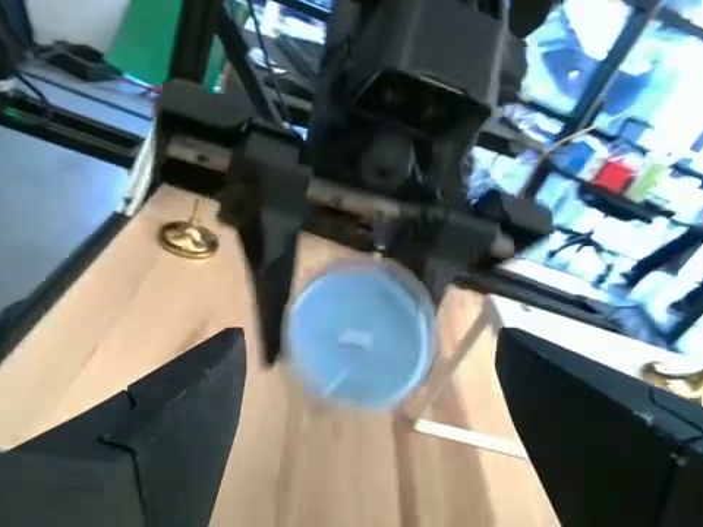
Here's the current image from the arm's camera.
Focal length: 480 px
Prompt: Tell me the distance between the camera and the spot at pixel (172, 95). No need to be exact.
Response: About 18 cm

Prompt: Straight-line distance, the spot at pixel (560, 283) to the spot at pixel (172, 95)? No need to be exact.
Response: About 82 cm

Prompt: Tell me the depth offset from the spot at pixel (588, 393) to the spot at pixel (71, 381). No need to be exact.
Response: About 27 cm

